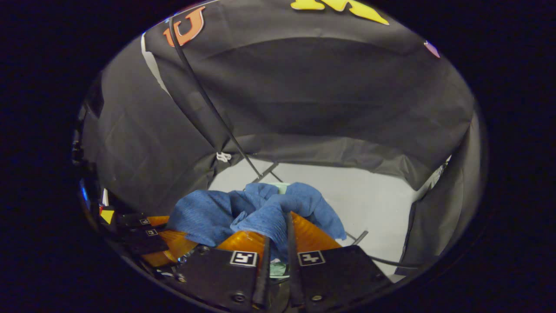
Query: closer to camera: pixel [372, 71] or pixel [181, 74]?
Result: pixel [372, 71]
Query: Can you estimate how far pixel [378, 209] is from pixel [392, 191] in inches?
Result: 6.6
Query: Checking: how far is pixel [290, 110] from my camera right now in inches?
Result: 25.1
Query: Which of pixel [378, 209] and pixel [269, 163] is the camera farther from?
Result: pixel [269, 163]
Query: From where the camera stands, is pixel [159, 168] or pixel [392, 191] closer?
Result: pixel [392, 191]
